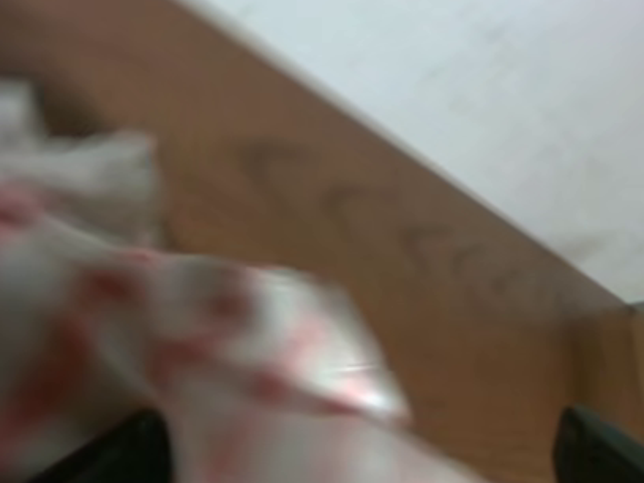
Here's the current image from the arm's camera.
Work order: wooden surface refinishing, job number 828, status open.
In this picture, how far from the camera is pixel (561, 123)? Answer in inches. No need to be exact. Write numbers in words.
twenty inches

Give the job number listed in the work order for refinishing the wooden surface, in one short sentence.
The job number is 828.

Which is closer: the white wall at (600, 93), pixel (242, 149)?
pixel (242, 149)

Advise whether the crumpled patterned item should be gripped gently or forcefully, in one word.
Gently

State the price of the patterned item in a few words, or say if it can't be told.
Can't tell from the photo

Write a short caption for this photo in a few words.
Blurry red-and-white fabric by brown wood

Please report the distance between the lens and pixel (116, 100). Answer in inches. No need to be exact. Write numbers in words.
twelve inches

